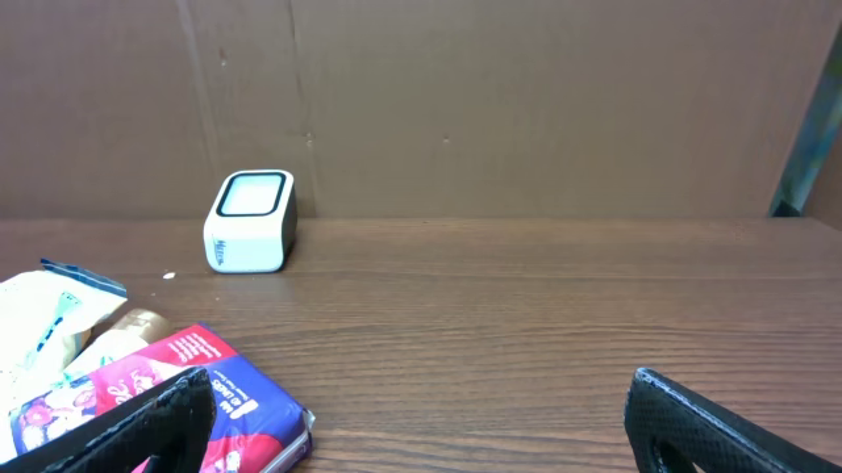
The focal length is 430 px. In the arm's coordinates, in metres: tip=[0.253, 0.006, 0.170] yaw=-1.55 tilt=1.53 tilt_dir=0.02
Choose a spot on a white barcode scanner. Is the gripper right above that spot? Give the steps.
White barcode scanner: at (253, 217)
Going straight down, the gripper lands: below the picture
Gap right in the picture ≈ -0.195 m
Gap up in the picture ≈ 0.381 m
Picture right, in the arm's axes = (cos(yaw), sin(yaw)) = (cos(-1.55), sin(-1.55)) = (0.021, -1.000)
Picture up, in the arm's axes = (-sin(yaw), cos(yaw)) = (1.000, 0.021)
Move = gap right × picture right + gap up × picture up = -0.195 × (0.021, -1.000) + 0.381 × (1.000, 0.021) = (0.377, 0.203) m
Target = tip + move = (0.253, 0.006) + (0.377, 0.203) = (0.630, 0.209) m
Distance to move = √(0.377² + 0.203²) = 0.428 m
Lined up (within 0.02 m)? 0.428 ≥ 0.02, so no
